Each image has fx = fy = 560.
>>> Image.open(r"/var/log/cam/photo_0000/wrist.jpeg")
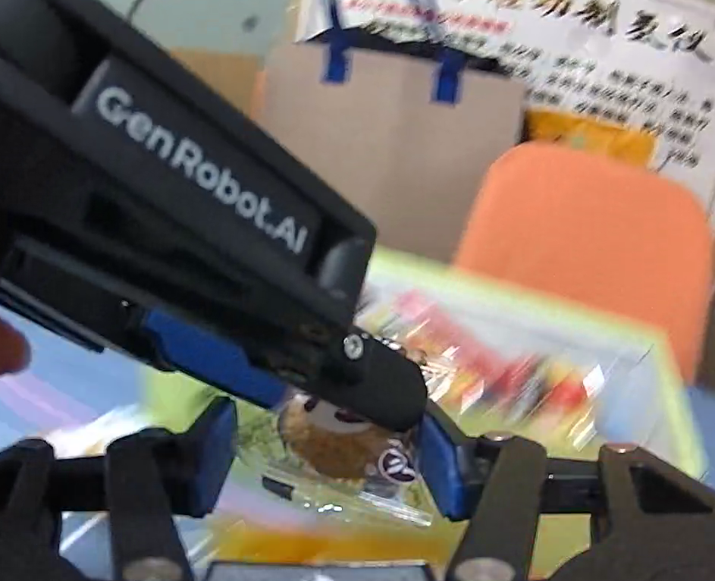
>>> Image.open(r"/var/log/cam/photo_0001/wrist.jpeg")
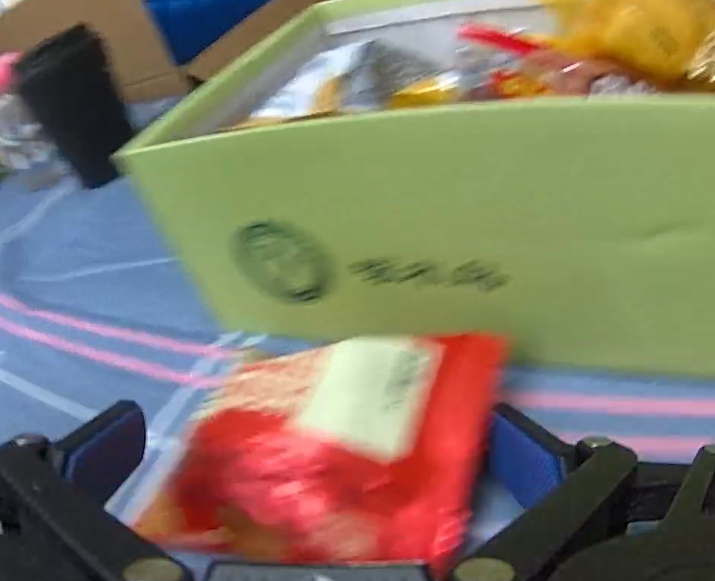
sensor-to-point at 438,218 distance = 15.2 cm
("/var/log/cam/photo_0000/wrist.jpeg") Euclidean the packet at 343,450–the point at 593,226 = 65.6 cm
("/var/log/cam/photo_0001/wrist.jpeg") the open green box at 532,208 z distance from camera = 13.7 cm
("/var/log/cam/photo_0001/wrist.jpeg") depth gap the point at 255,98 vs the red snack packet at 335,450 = 10.4 cm
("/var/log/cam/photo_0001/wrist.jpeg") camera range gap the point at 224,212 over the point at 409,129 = 5.1 cm
